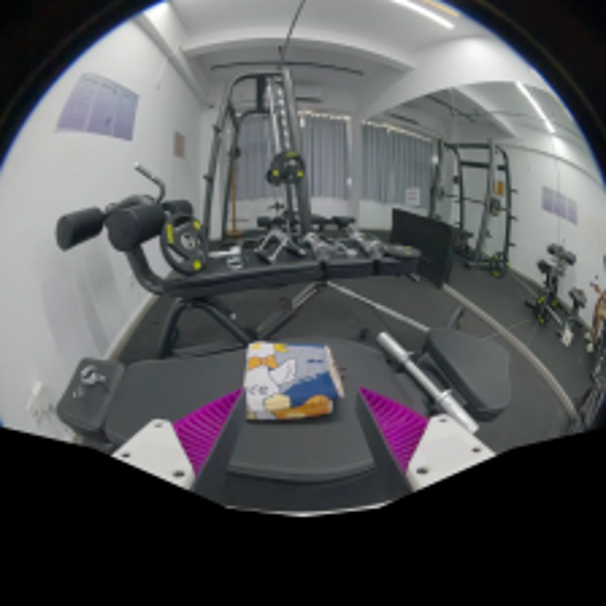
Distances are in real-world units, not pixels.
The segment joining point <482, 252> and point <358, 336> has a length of 3.44 m.
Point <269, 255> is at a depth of 0.98 m.
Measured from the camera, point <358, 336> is 1.55 m away.
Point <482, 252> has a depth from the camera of 3.21 m.
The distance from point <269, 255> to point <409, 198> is 2.64 m.
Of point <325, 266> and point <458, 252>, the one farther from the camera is point <458, 252>.
